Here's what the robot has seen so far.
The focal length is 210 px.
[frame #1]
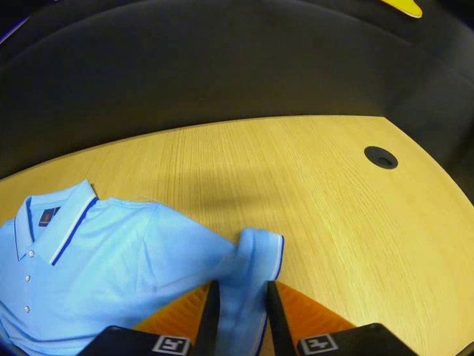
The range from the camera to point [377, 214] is 17.4 cm.
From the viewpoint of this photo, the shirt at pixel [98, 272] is 14.3 cm away.
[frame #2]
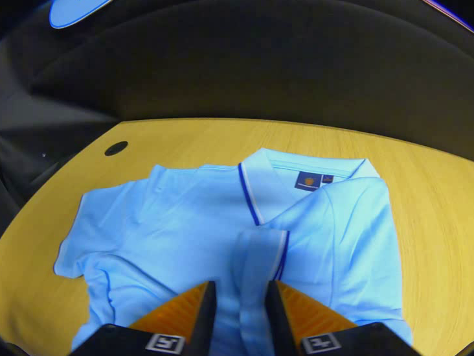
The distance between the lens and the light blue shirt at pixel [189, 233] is 19.4 cm.
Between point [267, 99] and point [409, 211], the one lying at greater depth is point [267, 99].
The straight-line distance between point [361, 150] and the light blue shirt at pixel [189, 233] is 27.9 cm.
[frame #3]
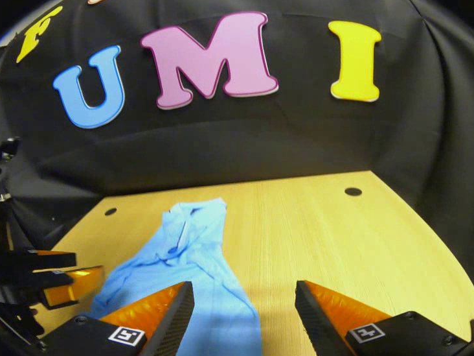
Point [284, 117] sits 58.1 cm from the camera.
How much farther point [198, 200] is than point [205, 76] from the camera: 16.3 cm.
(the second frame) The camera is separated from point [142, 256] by 17.3 cm.
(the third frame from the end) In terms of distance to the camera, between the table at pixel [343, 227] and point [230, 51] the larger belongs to point [230, 51].
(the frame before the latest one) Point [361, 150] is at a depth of 28.0 cm.
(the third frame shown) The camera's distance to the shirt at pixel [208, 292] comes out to 31.9 cm.
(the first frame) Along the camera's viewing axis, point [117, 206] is 20.4 cm out.
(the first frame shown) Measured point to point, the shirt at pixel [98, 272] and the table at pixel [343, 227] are 23.6 cm apart.
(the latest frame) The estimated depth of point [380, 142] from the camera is 60.1 cm.
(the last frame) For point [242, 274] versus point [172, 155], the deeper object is point [172, 155].
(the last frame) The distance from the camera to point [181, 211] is 62.3 cm.
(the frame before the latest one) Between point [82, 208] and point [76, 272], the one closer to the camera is point [76, 272].
